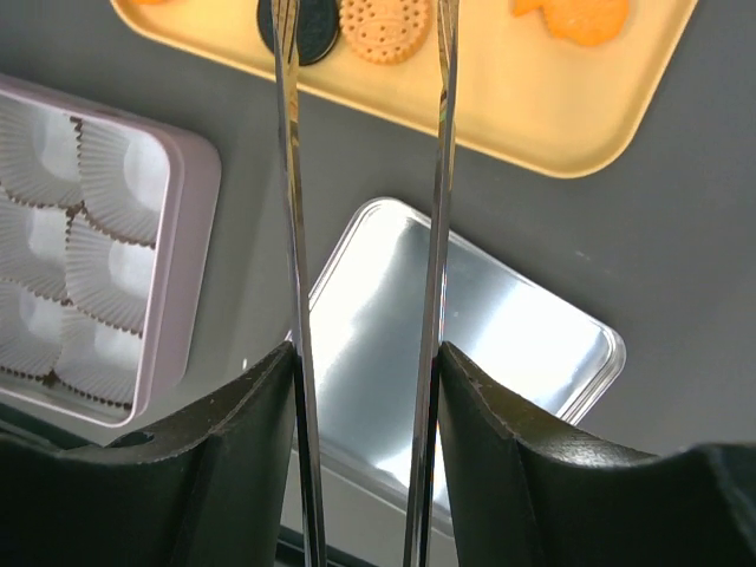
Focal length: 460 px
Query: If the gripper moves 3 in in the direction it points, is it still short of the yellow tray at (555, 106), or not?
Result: yes
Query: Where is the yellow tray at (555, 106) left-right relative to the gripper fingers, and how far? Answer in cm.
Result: 10 cm to the right
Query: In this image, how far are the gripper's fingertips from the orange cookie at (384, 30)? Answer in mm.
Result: approx. 184 mm
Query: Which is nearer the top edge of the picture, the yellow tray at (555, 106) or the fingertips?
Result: the yellow tray at (555, 106)
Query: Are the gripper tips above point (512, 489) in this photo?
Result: yes
